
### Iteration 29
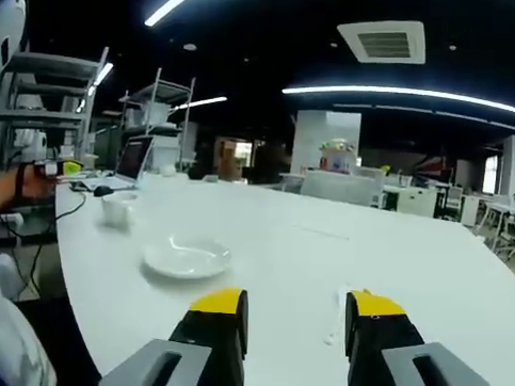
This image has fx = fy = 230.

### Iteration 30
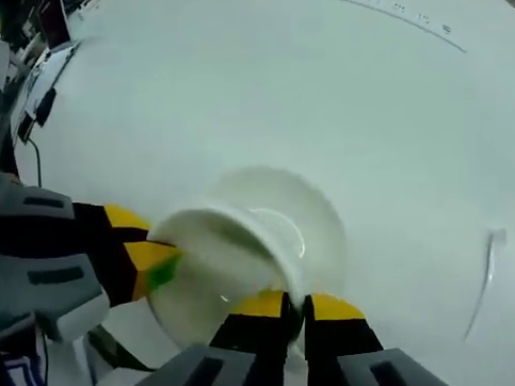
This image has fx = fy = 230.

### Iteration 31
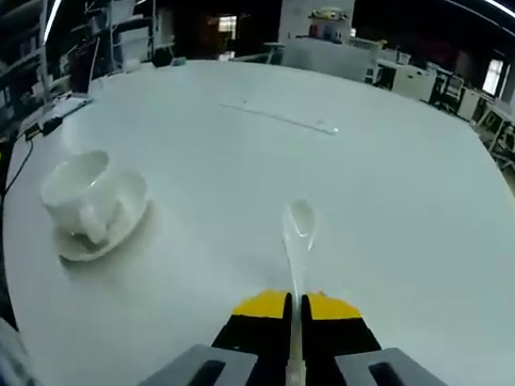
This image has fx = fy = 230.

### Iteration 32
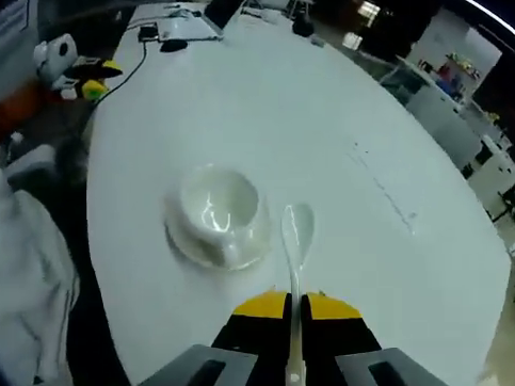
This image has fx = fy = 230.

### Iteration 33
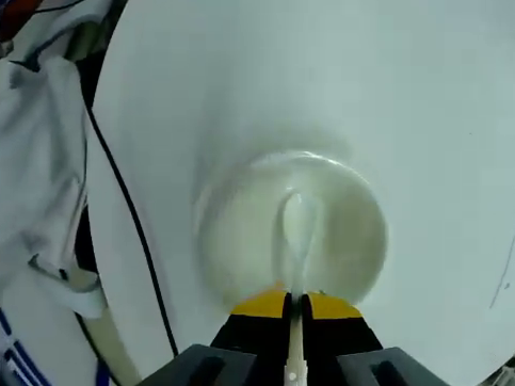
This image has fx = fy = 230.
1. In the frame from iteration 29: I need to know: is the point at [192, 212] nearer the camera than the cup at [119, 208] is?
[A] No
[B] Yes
[A] No
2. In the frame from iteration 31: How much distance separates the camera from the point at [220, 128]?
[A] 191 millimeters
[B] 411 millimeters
[B] 411 millimeters
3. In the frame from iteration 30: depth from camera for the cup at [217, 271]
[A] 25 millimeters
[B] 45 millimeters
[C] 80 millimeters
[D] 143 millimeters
[D] 143 millimeters
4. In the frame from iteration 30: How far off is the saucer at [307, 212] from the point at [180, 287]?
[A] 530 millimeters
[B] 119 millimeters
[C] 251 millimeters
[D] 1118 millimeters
[B] 119 millimeters
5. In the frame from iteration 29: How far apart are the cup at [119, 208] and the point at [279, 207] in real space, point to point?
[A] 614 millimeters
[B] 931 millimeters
[A] 614 millimeters
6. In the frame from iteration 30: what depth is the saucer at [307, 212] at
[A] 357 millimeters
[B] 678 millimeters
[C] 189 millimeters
[C] 189 millimeters
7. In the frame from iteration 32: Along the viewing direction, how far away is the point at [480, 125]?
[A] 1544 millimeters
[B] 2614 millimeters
[A] 1544 millimeters
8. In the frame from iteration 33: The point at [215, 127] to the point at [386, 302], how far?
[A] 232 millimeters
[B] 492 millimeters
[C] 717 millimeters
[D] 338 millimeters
[A] 232 millimeters
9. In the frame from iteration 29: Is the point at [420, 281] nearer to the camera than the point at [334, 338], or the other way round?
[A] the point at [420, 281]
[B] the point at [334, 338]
[B] the point at [334, 338]
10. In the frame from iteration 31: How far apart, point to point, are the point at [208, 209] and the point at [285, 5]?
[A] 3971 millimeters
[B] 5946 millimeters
[B] 5946 millimeters
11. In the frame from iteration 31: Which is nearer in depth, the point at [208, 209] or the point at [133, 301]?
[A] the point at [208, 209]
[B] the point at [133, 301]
[B] the point at [133, 301]
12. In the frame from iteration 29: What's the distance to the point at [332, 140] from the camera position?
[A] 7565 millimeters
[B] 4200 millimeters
[B] 4200 millimeters
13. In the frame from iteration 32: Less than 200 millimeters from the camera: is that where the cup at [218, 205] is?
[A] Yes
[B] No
[B] No
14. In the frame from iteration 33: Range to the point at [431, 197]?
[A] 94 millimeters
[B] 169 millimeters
[B] 169 millimeters
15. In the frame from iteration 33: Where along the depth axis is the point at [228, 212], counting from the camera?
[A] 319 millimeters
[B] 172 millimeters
[B] 172 millimeters
